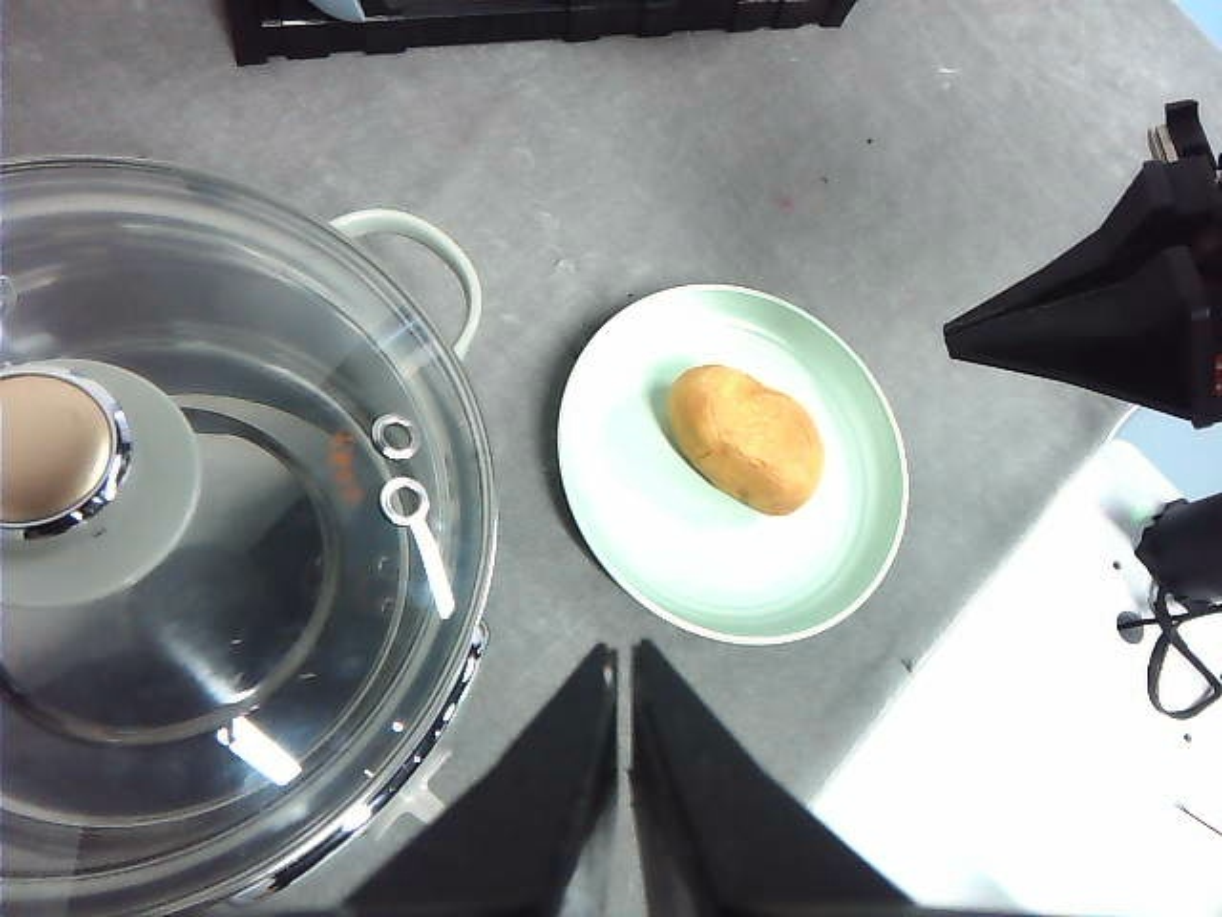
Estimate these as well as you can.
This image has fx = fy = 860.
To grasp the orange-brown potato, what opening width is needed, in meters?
My estimate is 0.059 m.
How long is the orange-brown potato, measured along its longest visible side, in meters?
Maybe 0.091 m.
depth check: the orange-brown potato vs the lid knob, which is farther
The orange-brown potato is the farther one.
